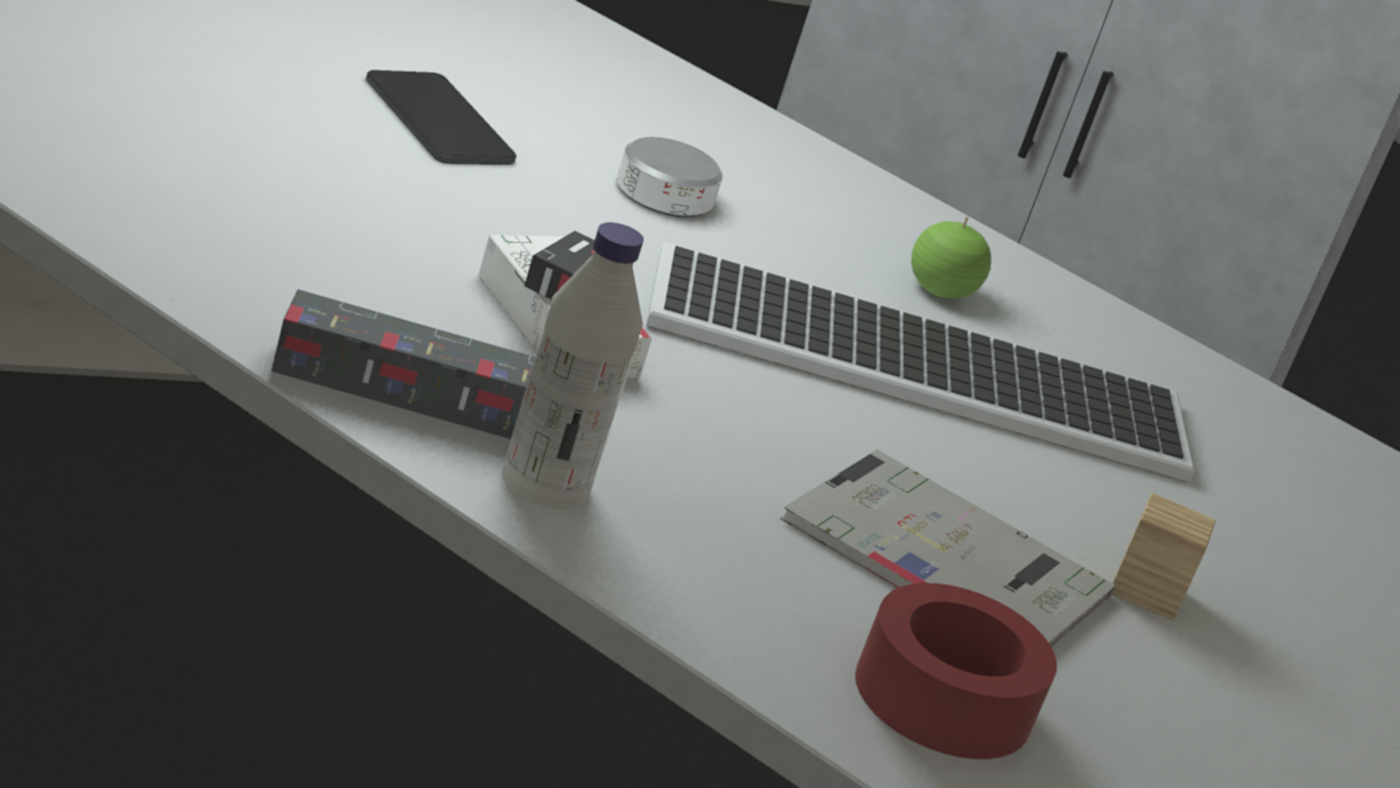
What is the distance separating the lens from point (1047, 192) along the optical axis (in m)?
3.092

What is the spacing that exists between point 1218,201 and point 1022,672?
1580 mm

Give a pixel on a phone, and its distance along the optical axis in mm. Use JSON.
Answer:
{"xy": [441, 118], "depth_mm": 2108}

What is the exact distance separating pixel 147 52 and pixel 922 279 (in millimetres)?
664

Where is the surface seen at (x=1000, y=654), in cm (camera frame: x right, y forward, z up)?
(18.9, 159.1, -16.4)

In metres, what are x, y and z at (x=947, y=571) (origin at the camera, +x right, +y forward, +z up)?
(0.166, 1.698, -0.119)

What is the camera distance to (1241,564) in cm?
184.8

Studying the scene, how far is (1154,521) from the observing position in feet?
5.673

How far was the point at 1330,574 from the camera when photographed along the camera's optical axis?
6.148ft

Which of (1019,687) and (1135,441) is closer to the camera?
(1019,687)

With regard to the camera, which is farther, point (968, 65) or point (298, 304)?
point (968, 65)

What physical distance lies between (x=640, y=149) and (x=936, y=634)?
0.645 metres

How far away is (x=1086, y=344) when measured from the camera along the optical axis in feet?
6.905

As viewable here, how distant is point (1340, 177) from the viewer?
2944 millimetres

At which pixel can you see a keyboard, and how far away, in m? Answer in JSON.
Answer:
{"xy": [919, 361], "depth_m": 1.947}

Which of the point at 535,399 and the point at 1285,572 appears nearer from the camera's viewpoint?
the point at 535,399

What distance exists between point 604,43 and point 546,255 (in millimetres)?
612

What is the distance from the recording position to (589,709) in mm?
2876

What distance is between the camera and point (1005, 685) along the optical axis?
5.001 feet
